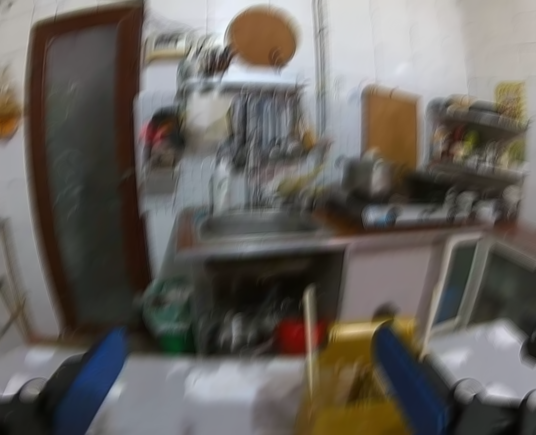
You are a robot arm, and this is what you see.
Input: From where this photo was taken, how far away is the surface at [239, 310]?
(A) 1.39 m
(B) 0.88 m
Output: A
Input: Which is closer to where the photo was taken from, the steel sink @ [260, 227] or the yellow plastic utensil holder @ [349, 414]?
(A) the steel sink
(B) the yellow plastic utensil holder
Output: B
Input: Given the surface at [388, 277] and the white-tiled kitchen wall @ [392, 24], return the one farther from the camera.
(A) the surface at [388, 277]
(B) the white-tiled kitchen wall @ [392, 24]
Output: B
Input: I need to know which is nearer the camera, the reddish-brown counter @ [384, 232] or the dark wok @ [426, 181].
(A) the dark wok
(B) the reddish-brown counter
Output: B
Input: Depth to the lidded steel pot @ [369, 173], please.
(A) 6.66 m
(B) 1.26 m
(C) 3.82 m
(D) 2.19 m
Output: B
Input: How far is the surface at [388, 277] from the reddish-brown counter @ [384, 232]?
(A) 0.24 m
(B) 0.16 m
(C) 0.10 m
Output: A
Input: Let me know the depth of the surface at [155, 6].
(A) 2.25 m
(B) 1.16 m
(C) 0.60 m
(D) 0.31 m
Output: B
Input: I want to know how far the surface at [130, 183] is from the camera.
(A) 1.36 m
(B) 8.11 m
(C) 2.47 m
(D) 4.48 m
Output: A
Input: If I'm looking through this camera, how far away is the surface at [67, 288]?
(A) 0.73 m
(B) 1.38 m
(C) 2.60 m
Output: B
